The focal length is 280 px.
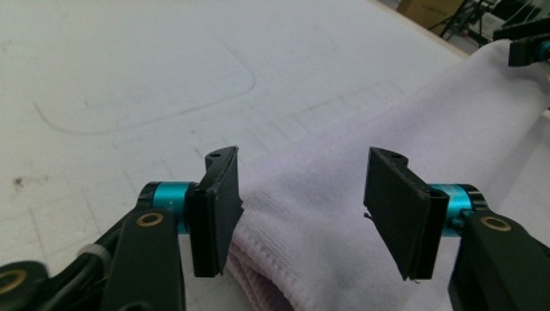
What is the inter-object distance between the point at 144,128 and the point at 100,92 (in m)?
0.042

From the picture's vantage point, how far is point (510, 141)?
8.92 inches

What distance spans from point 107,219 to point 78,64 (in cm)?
12.4

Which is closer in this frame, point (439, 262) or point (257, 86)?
point (439, 262)

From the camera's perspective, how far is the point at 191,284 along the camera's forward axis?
117 mm

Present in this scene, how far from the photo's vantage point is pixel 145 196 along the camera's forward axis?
0.078 m

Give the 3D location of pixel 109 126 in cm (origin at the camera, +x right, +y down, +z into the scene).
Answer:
(-9.5, -1.7, 16.0)

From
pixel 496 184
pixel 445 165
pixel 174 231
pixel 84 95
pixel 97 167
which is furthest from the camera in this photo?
pixel 496 184

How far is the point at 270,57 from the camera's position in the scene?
0.258m

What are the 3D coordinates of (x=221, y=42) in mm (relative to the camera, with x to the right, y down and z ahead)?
(-49, -103, 255)

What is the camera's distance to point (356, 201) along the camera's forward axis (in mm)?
154

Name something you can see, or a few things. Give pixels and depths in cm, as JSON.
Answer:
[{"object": "towel", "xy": [322, 184], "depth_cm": 15.0}]

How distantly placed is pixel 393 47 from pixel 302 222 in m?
0.317

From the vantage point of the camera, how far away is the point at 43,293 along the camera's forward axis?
52mm

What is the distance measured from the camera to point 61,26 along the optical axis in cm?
21.1

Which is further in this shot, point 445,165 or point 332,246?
point 445,165

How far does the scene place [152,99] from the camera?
0.184 m

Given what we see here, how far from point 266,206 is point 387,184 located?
0.050 metres
